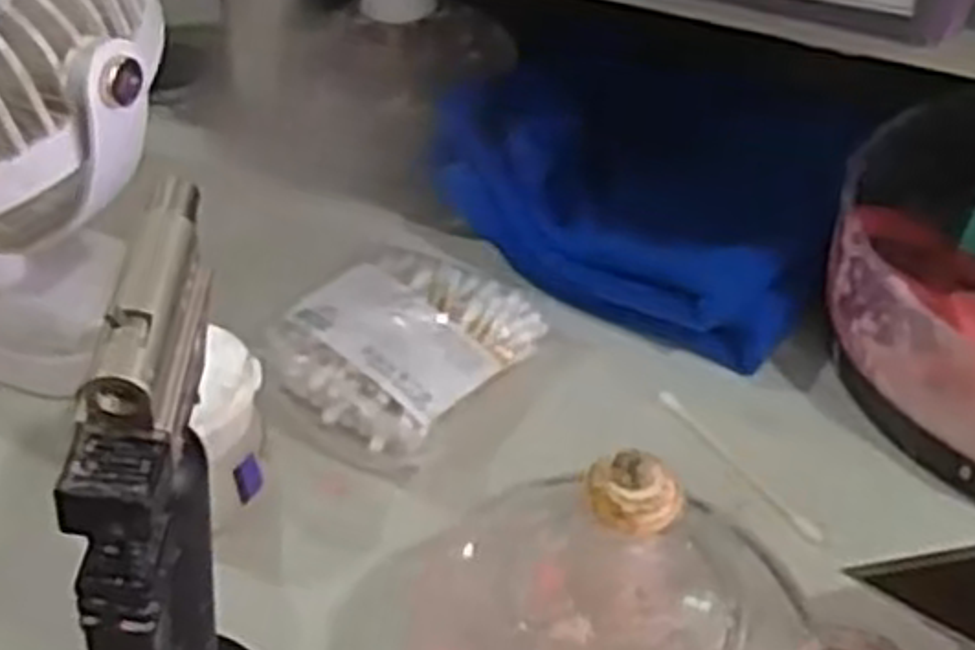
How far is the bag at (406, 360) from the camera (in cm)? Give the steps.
Edge pixels: (318, 442), (493, 278)
Real size ≈ 8.1 cm
Apparent size = √((493 - 318)² + (442 - 278)²) = 240 px
Focal length ≈ 1250 px
Depth = focal length · real size / apparent size = 1250 · 8.1 / 240 = 42.2 cm
